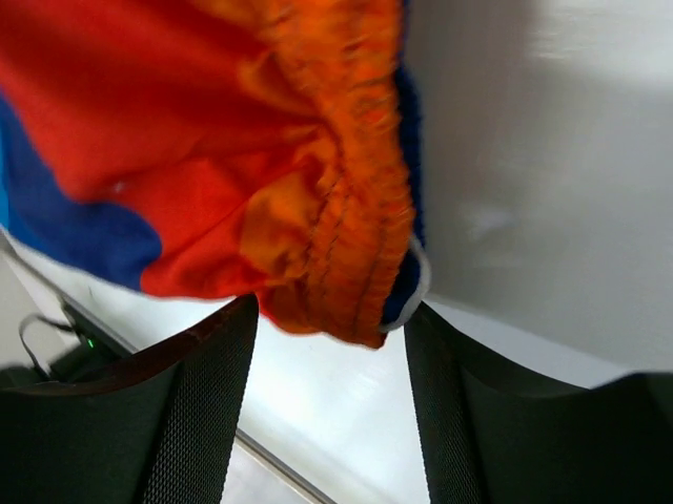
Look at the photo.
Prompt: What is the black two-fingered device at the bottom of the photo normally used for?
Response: Grasping and picking things up

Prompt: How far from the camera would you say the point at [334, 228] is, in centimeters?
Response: 11.3 cm.

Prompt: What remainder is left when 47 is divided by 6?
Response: The remainder is 5, because 6 times 7 is 42.

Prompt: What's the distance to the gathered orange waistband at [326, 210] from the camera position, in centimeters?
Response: 11.6 cm.

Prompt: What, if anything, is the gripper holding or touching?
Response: The gathered orange edge of some fabric

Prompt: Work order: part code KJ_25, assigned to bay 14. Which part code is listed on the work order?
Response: KJ_25

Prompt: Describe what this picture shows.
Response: A black two-fingered gripper is at the gathered edge of a red, orange and blue piece of fabric above a white surface.

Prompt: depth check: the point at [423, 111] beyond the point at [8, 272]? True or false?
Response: False.

